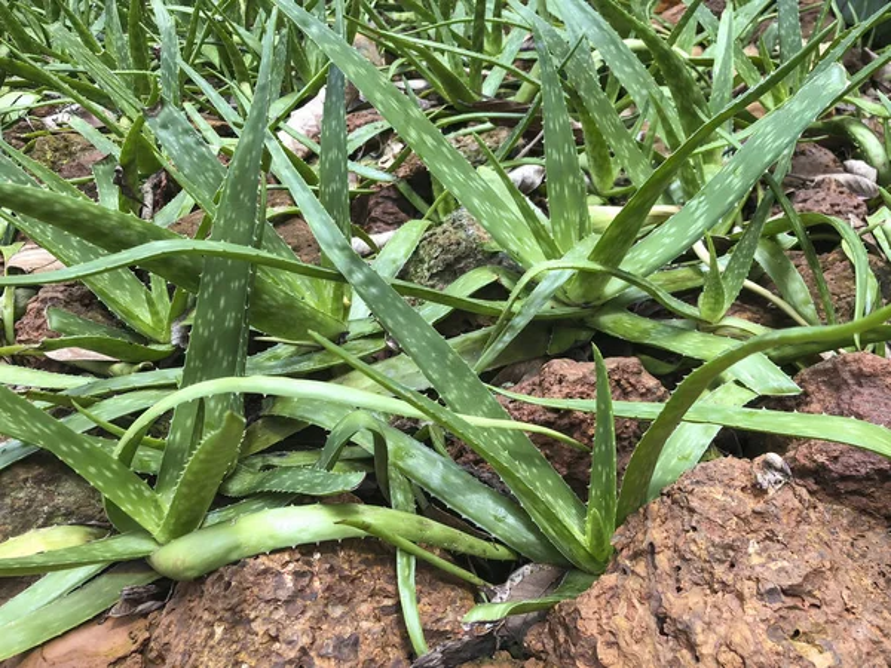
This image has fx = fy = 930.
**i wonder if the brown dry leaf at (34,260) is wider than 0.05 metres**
No.

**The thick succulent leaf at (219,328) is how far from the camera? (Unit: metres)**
Approximately 0.682 metres.

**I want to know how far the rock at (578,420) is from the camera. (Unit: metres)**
Approximately 0.716 metres.

